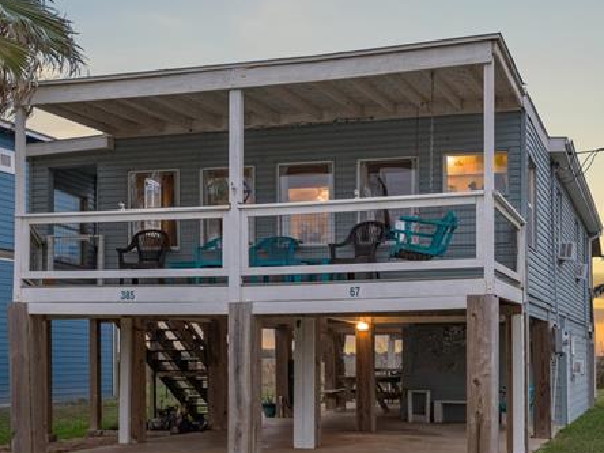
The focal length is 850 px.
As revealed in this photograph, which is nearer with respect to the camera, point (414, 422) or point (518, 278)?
point (518, 278)

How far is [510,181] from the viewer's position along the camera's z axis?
12233 mm

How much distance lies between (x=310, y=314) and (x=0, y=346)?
12.8m

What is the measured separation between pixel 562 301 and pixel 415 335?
310cm

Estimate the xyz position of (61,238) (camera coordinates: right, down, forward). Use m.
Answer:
(-3.65, 0.21, 13.41)

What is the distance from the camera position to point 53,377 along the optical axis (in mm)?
22391

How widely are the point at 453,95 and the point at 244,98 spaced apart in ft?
9.46

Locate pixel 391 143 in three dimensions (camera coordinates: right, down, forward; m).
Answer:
(1.34, -1.22, 12.64)

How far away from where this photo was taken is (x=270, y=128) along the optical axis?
43.6 ft

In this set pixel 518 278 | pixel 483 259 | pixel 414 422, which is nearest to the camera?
pixel 483 259

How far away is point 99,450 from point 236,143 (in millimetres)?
5083

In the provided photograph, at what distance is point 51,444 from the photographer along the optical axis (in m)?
13.1

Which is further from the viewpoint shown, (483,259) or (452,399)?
(452,399)

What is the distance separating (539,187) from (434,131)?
8.30ft

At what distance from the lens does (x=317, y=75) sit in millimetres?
10150

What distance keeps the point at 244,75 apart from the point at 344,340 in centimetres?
1331

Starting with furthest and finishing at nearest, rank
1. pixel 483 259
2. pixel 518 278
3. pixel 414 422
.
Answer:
pixel 414 422 → pixel 518 278 → pixel 483 259

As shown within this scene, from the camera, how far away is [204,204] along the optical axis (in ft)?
45.2

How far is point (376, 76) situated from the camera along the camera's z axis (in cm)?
1003

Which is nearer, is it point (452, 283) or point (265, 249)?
point (452, 283)

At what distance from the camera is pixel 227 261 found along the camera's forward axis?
10500mm

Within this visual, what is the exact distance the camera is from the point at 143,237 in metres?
12.5

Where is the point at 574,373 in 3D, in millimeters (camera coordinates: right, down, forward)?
(6263, 3357, 18755)
